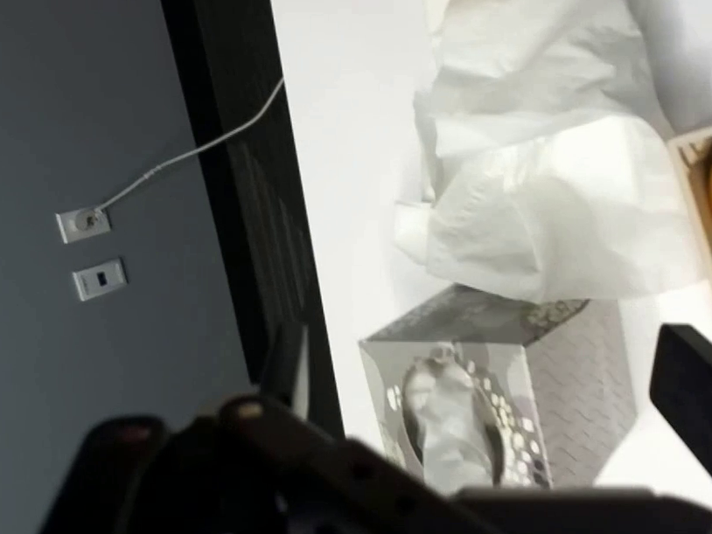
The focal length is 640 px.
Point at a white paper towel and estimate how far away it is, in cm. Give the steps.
Pixel: (555, 223)
Opposite edges: (421, 134), (667, 123)
Span in pixels = √((667 − 421)² + (134 − 123)²) = 246 px
Real span ≈ 15.2 cm
Distance = focal length × real span ÷ span in pixels = 640 × 15.2 ÷ 246 = 39.5 cm
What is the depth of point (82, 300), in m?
1.488
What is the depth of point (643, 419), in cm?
42.9
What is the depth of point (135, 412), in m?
1.601
